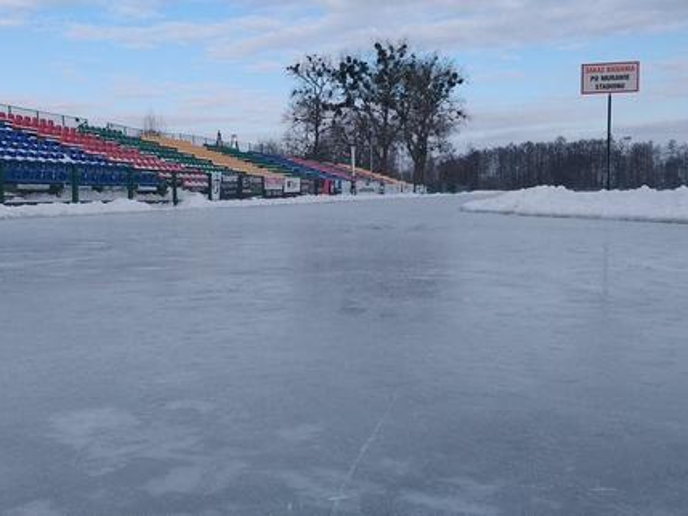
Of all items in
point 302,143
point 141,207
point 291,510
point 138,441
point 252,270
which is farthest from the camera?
point 302,143

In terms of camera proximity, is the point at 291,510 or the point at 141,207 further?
the point at 141,207

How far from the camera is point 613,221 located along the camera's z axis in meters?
18.3

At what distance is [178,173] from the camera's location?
3316 cm

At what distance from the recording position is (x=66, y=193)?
25.4m

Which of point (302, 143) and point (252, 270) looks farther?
point (302, 143)

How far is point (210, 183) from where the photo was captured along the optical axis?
107 ft

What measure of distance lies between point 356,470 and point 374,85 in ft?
224

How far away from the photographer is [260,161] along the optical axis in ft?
169

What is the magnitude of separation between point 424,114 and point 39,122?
1561 inches

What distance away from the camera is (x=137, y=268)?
7.91 metres

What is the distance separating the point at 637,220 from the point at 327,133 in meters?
53.8

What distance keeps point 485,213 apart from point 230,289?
17625mm

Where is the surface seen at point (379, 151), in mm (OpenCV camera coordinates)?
(3000, -9186, 70198)

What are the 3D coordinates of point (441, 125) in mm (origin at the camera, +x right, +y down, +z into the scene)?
(8140, -11079, 68619)

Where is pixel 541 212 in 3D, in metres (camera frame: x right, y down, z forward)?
(5.09, -1.18, 21.41)

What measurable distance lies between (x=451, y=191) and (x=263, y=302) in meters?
70.7

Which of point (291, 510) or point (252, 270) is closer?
point (291, 510)

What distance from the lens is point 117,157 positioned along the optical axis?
113 ft

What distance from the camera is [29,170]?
77.0 feet

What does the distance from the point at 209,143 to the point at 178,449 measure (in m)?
50.2

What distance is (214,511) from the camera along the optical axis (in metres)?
2.08

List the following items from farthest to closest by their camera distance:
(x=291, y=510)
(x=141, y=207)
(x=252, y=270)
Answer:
(x=141, y=207) > (x=252, y=270) > (x=291, y=510)
